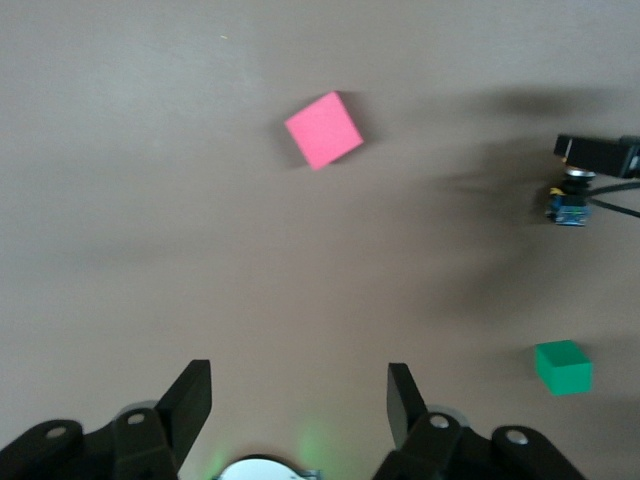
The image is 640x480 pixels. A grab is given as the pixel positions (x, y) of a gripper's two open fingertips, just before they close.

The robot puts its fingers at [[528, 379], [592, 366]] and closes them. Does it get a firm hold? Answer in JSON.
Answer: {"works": true}

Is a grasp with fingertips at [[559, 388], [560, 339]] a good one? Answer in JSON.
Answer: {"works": true}

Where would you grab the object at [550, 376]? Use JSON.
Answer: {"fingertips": [[528, 357], [592, 350]]}

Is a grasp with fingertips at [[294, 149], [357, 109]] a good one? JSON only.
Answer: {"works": true}

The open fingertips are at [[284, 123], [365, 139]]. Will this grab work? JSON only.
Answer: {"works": true}

